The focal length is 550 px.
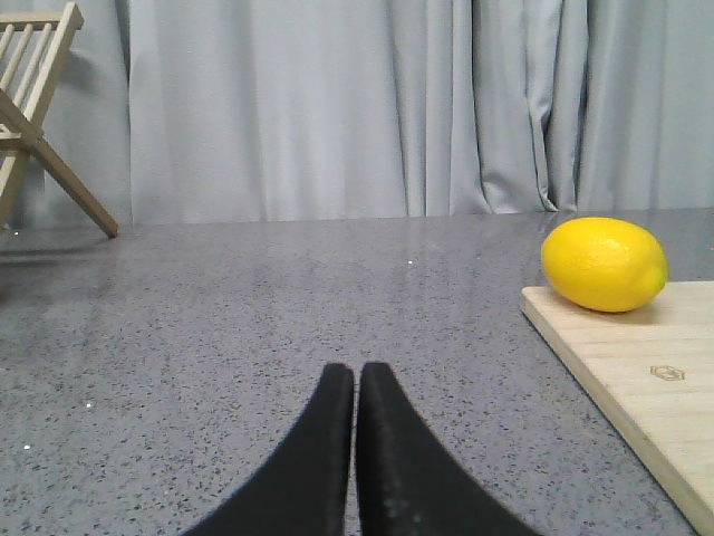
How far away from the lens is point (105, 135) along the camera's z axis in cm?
71.9

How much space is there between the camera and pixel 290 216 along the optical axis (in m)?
0.767

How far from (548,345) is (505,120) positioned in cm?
41.3

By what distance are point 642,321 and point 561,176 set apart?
405 mm

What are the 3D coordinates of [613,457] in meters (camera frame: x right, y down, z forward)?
(0.124, 0.103, 0.270)

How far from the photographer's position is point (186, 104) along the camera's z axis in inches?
27.95

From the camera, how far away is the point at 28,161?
53.0 centimetres

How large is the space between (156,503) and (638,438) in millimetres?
226

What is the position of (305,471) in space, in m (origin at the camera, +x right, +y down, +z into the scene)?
(-0.007, 0.029, 0.071)

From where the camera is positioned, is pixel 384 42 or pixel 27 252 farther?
pixel 384 42

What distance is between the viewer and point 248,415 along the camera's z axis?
0.312 metres

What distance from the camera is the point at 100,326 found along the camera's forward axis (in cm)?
43.7

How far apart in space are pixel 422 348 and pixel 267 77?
0.472m

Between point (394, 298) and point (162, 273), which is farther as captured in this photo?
point (162, 273)

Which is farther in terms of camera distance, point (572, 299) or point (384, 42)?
point (384, 42)

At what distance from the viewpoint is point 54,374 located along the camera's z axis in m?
0.366

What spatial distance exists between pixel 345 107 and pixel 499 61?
20.2 centimetres

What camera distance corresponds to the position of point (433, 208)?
761mm

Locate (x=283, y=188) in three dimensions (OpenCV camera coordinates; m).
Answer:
(-0.102, -0.079, 0.758)

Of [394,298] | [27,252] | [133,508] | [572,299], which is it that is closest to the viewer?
[133,508]

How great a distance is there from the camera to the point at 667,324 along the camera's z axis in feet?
1.209

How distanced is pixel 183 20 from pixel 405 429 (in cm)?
70.5

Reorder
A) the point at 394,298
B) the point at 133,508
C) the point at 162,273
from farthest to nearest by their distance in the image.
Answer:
the point at 162,273, the point at 394,298, the point at 133,508
